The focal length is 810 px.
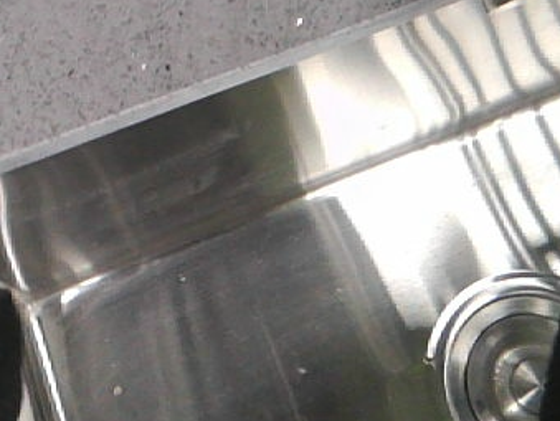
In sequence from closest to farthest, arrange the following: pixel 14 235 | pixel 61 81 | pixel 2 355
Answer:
pixel 2 355, pixel 61 81, pixel 14 235

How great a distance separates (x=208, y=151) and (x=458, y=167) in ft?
0.68

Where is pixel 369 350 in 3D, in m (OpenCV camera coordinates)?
(0.054, 0.085, 0.518)

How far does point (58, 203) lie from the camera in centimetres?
39.7

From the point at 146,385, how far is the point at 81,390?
0.04m

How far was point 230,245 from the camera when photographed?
53.0 centimetres

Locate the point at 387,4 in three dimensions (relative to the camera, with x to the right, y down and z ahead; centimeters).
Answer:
(4.9, -9.3, 36.2)

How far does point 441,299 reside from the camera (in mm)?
530

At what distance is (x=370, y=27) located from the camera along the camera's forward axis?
0.36m

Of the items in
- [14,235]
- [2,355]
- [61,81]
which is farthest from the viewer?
[14,235]

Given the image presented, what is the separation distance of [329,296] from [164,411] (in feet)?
0.40

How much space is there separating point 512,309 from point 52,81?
0.33m

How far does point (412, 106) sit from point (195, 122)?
15.6 cm

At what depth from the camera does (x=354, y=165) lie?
539mm

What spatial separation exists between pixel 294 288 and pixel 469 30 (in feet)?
0.67

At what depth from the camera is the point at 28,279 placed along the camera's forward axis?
483mm

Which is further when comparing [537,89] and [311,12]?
[537,89]

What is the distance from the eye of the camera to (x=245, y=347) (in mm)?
515

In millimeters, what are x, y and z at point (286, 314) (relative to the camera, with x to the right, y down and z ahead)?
(4, 64, 521)

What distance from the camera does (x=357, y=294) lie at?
0.53 meters

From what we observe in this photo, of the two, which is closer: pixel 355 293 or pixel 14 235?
pixel 14 235

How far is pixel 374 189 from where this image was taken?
54.2 centimetres
